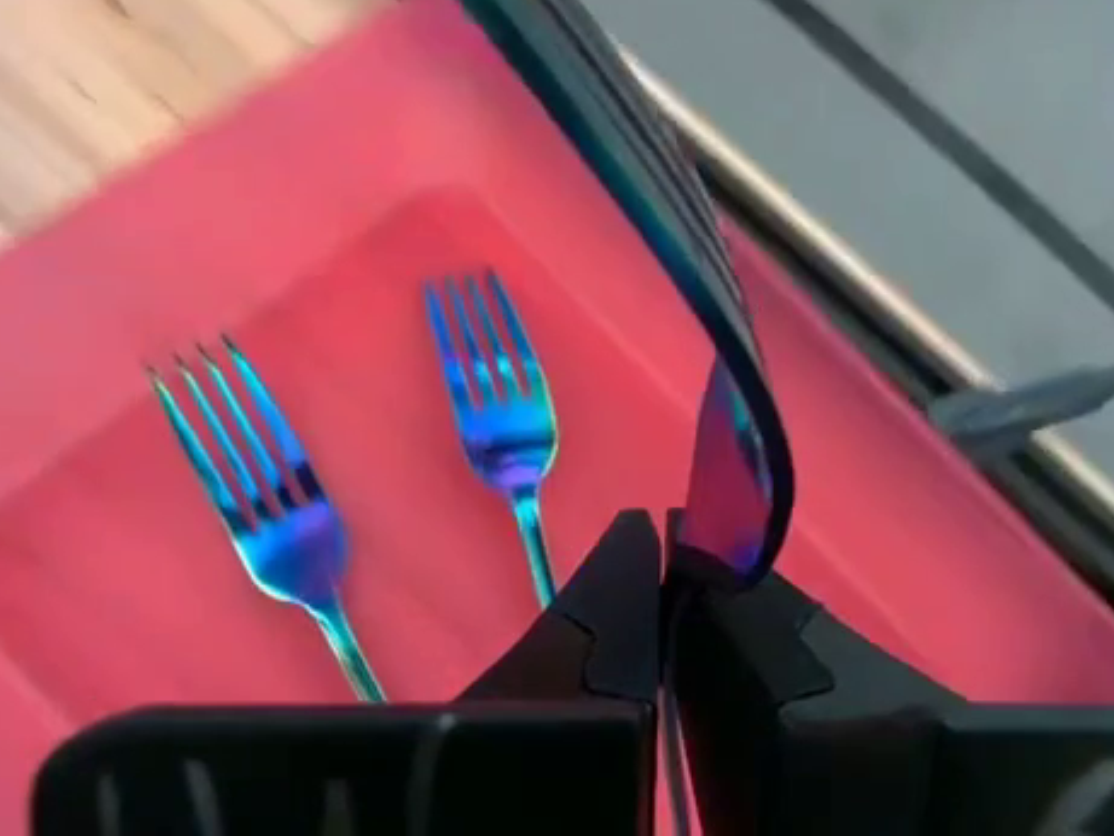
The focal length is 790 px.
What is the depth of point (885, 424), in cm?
17.8
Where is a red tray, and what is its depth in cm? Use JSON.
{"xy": [44, 602], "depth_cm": 18.4}
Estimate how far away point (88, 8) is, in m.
0.22
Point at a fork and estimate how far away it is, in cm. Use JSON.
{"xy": [279, 513], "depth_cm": 19.6}
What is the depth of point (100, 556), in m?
0.19
